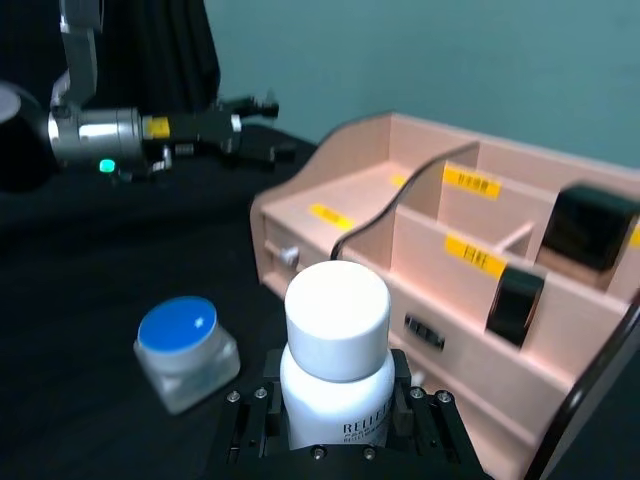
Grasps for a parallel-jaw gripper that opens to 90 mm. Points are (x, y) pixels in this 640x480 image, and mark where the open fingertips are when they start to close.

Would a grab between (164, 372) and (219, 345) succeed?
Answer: No

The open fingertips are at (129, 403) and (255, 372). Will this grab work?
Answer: No

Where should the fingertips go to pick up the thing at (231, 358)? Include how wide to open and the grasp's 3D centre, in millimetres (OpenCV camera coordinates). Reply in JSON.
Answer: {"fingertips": [[131, 373], [244, 332]], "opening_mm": 84, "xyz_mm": [-95, 84, 294]}

